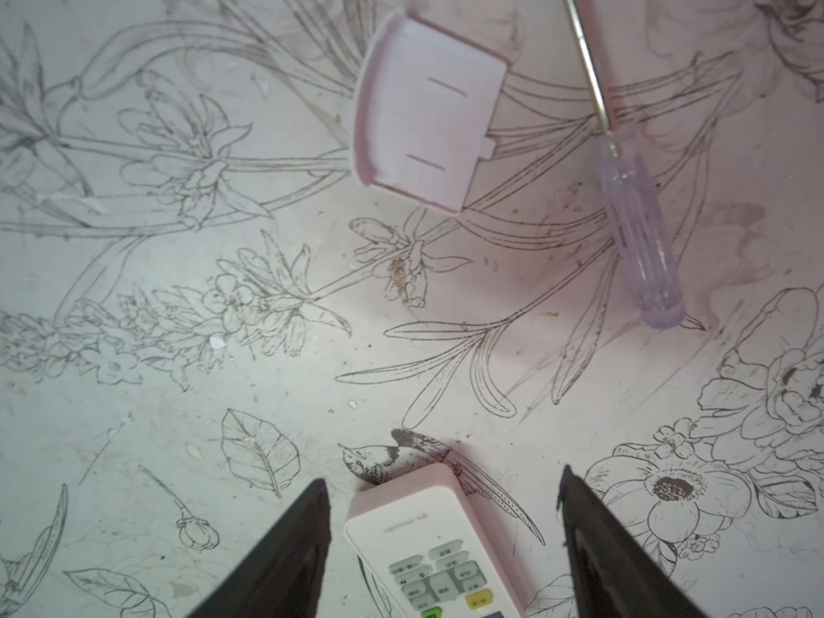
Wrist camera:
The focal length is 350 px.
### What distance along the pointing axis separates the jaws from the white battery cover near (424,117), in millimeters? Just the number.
69

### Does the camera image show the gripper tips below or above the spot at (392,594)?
above

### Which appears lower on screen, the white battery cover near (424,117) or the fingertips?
the fingertips

